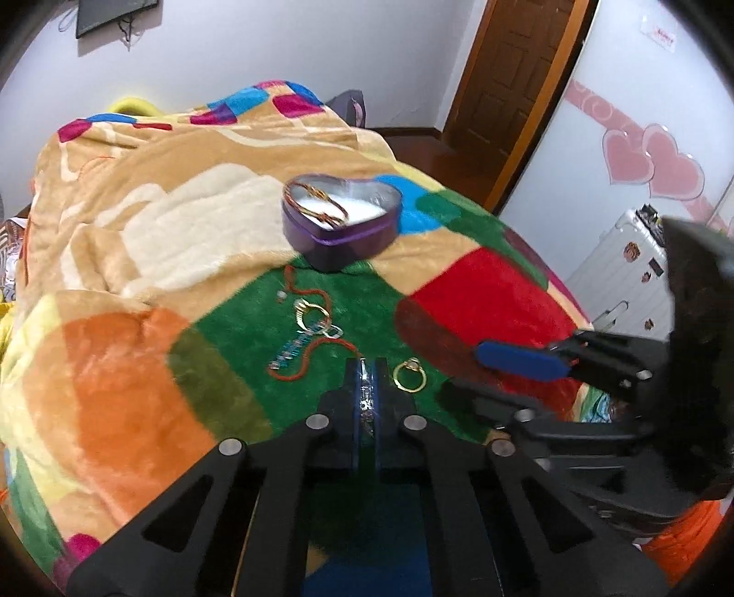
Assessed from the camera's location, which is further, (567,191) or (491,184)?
(491,184)

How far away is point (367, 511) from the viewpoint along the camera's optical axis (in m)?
0.102

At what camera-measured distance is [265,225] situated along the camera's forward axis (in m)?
0.228

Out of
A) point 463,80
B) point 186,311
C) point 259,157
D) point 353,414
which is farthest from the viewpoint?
point 463,80

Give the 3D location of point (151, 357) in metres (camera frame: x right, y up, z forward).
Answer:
(-0.125, -0.035, 0.125)

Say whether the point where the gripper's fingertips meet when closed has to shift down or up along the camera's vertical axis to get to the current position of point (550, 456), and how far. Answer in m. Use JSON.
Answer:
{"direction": "down", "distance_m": 0.026}

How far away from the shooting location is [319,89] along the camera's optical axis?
48.32 inches

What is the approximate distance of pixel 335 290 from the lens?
19.1cm

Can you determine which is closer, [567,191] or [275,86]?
[275,86]

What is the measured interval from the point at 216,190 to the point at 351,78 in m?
1.516

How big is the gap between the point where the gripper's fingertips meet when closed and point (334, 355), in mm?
35

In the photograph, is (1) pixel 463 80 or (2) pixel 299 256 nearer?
(2) pixel 299 256

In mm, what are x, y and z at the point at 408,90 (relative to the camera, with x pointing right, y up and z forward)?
(272, 1375, 1512)

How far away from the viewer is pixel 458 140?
180.1 cm

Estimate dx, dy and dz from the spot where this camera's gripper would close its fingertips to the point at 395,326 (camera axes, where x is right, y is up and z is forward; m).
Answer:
(0.018, 0.015, 0.049)

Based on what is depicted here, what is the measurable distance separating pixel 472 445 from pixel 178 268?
0.708ft

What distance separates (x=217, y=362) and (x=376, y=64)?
1783mm

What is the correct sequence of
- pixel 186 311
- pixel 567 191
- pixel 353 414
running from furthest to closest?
pixel 567 191, pixel 186 311, pixel 353 414

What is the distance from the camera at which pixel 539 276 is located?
0.252 m

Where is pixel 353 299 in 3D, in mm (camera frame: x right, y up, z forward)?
(-9, -2, 188)

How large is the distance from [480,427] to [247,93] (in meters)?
0.807

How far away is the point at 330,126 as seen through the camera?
566 mm

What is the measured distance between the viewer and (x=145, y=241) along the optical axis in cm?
19.1

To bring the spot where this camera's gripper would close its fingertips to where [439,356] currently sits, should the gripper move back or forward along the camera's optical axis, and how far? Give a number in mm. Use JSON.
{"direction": "forward", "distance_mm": 39}

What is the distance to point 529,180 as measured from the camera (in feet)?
3.191

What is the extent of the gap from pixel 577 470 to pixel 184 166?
1.288 ft

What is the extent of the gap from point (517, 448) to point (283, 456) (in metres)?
0.065
